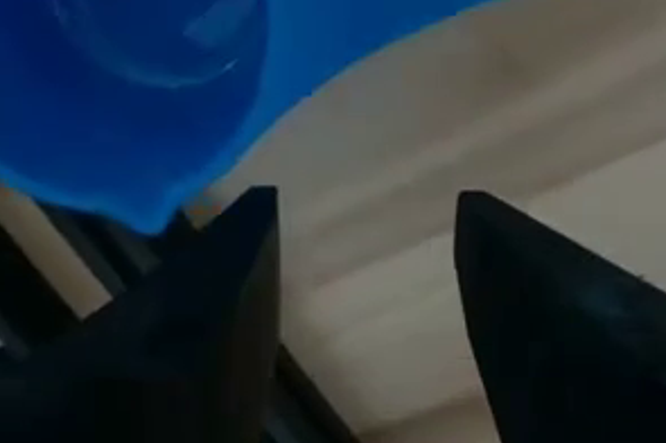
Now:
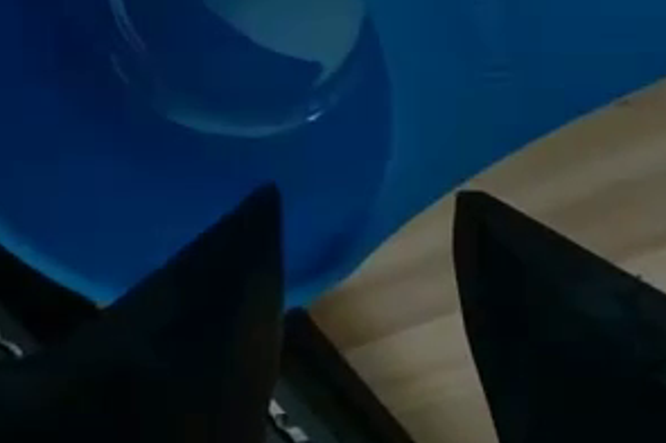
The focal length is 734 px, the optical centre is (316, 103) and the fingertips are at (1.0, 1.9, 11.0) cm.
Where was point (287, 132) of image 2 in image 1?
[201, 83]
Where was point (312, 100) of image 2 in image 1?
[222, 57]
